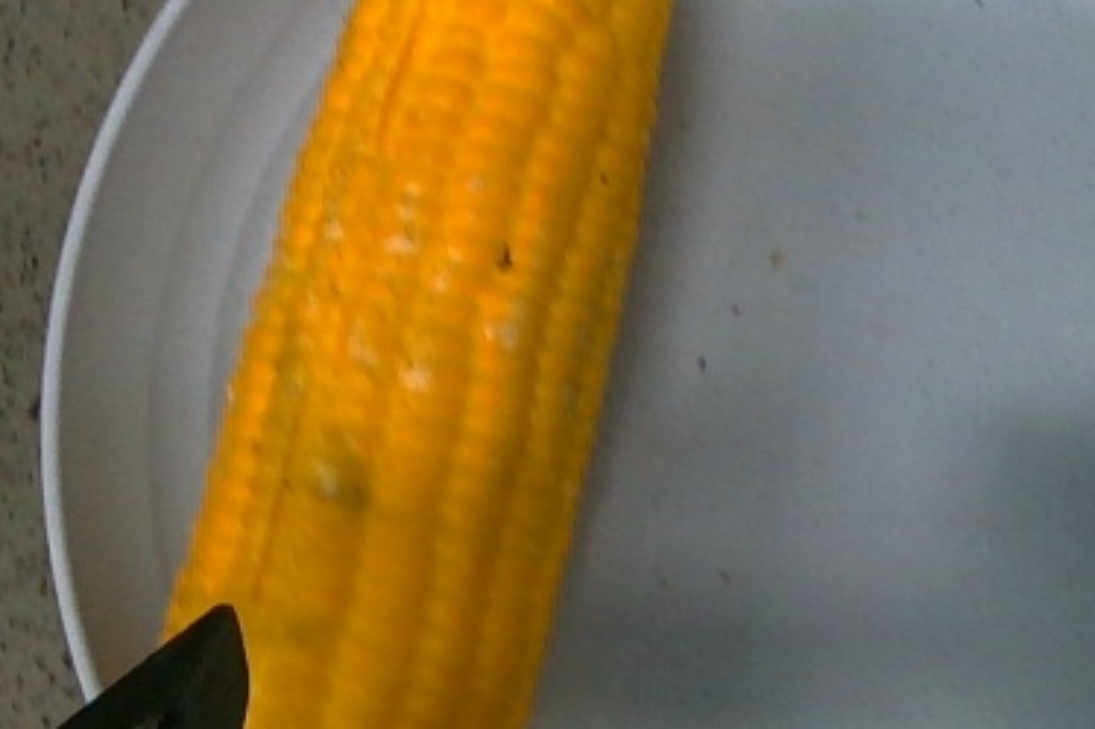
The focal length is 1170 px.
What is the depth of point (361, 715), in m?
0.140
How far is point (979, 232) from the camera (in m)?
0.178
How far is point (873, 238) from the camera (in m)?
0.180
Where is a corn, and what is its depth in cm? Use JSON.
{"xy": [420, 367], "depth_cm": 14.1}
